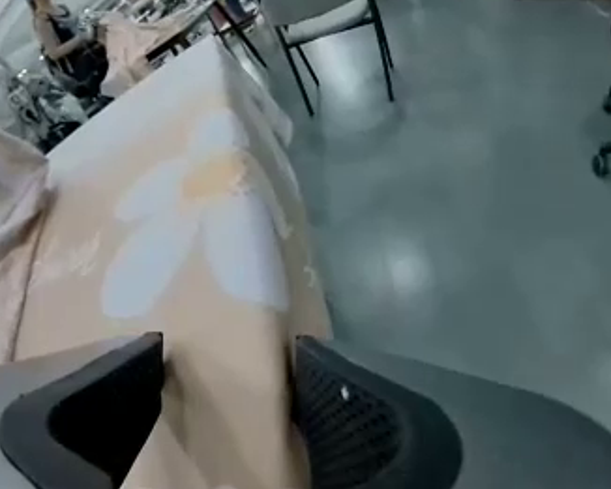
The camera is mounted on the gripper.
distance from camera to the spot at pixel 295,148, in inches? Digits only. 56.1
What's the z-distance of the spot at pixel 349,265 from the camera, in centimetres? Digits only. 100.7
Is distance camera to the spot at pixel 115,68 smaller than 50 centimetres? nope
